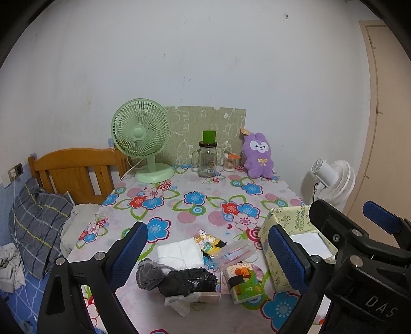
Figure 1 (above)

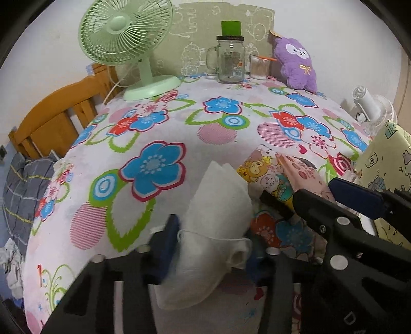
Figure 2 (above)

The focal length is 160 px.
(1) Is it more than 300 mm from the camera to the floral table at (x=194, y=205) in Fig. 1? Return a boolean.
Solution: true
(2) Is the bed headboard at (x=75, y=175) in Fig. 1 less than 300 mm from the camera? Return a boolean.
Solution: false
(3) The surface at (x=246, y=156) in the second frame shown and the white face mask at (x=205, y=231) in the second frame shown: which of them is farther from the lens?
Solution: surface at (x=246, y=156) in the second frame shown
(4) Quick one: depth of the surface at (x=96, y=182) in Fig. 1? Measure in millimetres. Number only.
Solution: 760
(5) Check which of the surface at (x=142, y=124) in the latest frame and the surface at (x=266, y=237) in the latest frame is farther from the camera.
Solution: surface at (x=142, y=124) in the latest frame
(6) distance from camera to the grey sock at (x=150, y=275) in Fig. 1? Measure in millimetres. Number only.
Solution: 222
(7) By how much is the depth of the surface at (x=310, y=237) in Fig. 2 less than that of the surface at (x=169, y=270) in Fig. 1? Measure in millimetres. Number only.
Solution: 142
